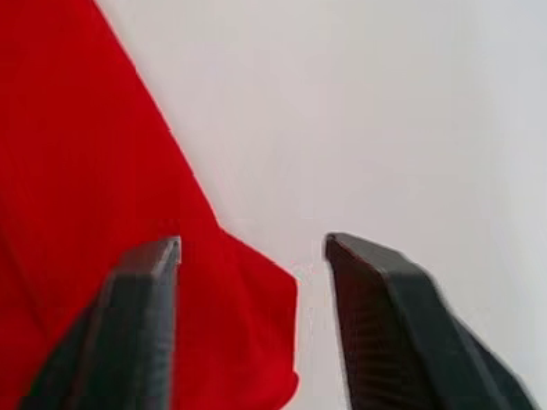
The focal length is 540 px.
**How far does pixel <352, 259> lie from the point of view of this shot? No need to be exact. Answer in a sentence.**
That's 0.09 m.

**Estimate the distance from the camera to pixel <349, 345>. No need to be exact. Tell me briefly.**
About 0.09 m.

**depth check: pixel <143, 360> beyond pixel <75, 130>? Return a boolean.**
False

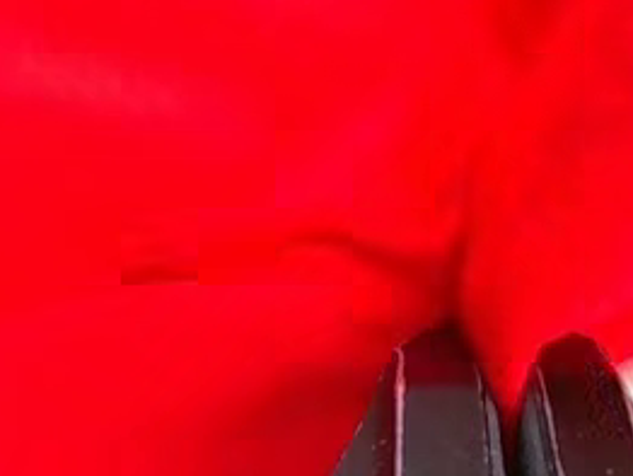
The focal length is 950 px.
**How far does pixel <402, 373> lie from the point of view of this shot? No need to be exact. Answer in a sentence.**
That's 0.08 m.

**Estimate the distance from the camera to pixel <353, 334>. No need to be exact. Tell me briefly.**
About 0.10 m.

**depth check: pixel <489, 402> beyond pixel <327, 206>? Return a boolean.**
False

